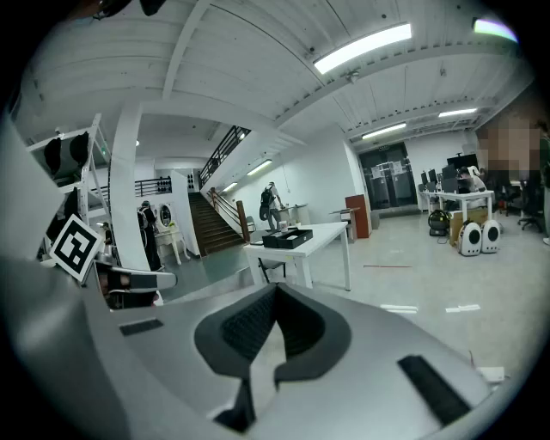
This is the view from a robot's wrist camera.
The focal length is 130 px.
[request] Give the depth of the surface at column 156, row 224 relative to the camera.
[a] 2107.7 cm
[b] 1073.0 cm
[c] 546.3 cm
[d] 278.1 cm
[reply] d
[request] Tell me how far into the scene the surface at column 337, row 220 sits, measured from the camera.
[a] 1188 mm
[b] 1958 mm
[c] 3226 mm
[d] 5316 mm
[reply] c
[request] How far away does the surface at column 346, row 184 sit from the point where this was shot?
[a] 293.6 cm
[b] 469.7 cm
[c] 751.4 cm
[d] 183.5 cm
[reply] a
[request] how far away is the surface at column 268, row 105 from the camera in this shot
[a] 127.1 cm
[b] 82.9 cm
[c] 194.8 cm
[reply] c
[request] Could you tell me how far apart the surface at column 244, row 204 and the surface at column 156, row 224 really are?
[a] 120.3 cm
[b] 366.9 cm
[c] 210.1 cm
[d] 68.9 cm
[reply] b
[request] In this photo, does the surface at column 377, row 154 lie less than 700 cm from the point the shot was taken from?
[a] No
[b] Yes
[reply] b
